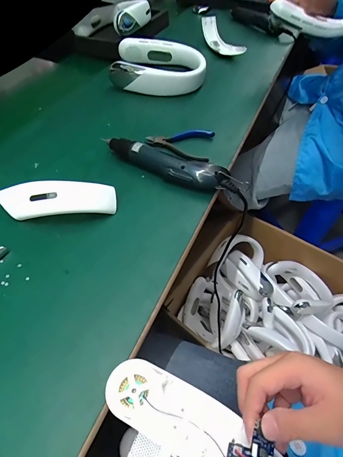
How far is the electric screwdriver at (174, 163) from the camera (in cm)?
45.5
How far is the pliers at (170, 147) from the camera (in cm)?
51.8
